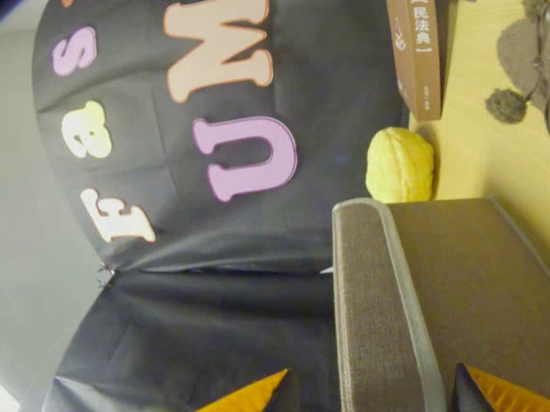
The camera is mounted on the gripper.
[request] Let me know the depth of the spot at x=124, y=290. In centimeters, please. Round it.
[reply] That's 135 centimeters.
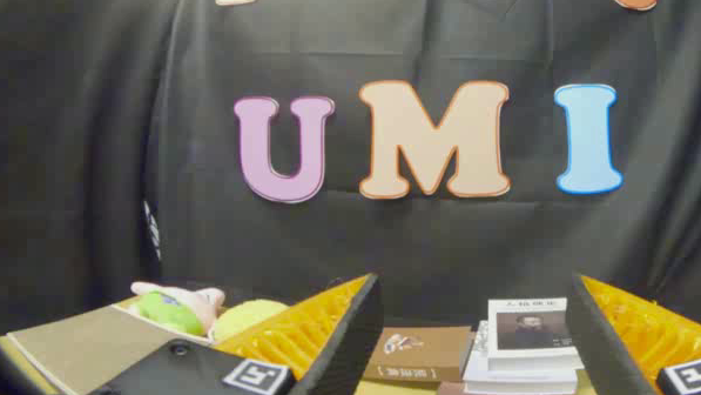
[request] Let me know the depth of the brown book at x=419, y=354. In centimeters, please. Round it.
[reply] That's 60 centimeters.
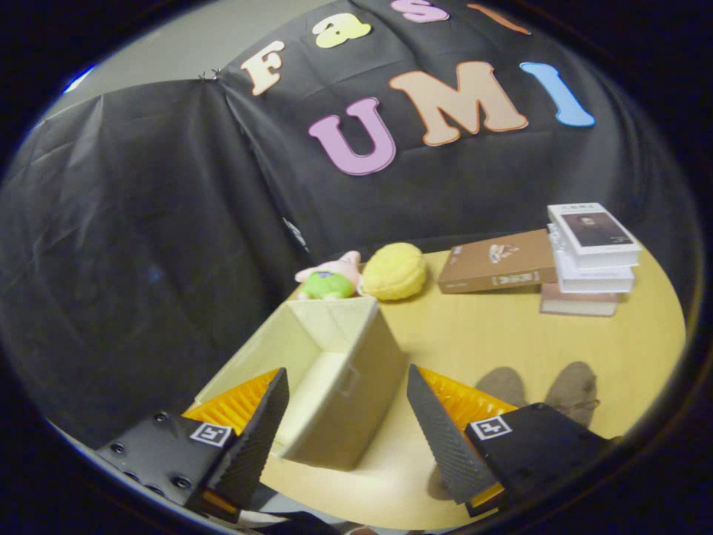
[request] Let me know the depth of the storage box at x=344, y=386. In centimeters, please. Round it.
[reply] That's 24 centimeters.
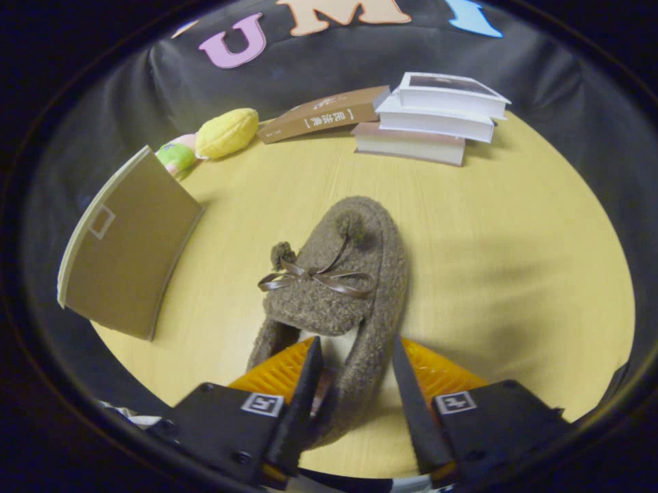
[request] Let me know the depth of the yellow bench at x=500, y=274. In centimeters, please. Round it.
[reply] That's 16 centimeters.
